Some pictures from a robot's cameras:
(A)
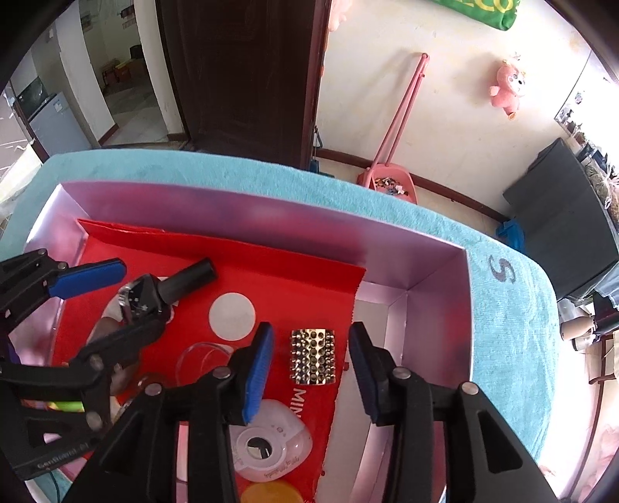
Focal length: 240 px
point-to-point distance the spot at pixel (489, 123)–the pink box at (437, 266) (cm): 110.4
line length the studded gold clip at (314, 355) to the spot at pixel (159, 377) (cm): 9.7
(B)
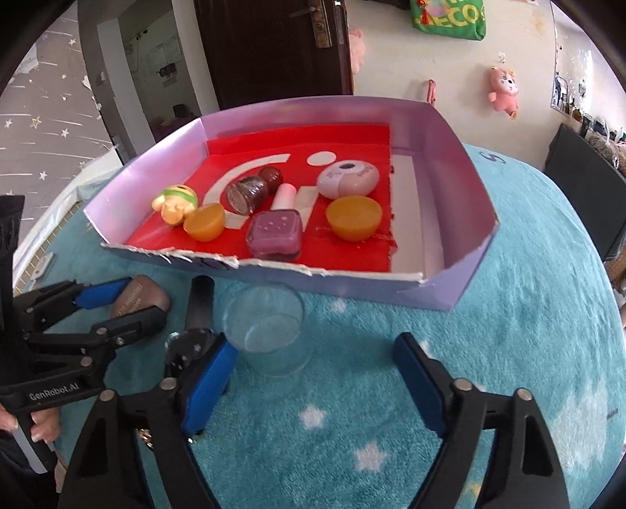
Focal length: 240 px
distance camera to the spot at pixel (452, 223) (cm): 13.9
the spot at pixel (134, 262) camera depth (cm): 18.8
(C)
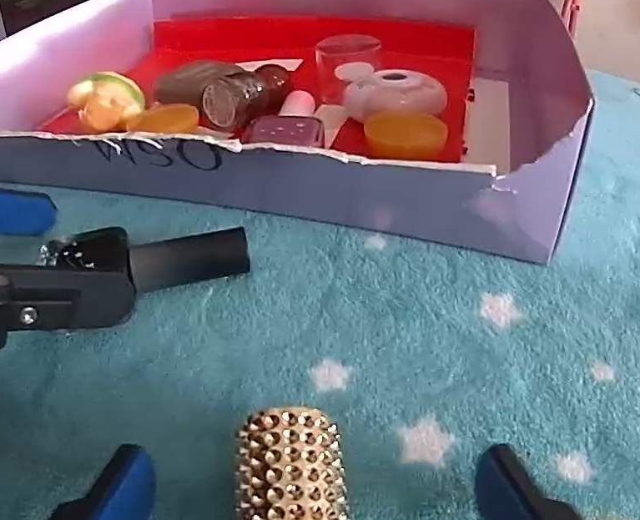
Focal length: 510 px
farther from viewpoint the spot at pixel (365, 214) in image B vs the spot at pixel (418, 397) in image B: spot at pixel (365, 214) in image B
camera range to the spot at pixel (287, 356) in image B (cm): 10.0
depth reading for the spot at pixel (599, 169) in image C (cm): 23.9
